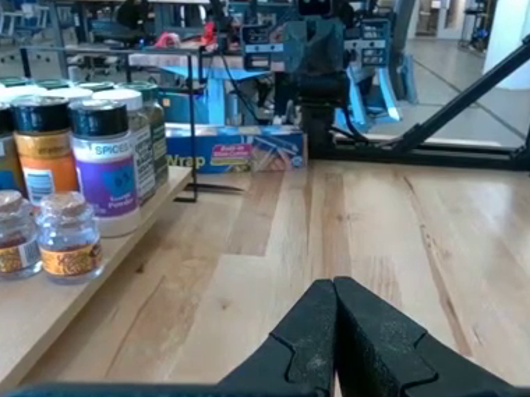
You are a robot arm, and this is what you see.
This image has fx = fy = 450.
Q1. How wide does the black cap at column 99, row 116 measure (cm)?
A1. My estimate is 4.0cm.

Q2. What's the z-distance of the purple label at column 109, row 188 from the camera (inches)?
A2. Maybe 14.7in.

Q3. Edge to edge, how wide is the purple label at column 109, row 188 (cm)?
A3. 4.3cm wide.

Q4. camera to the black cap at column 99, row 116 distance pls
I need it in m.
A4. That's 0.349m.

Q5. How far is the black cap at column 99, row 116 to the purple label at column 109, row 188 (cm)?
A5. Somewhere around 6.0cm.

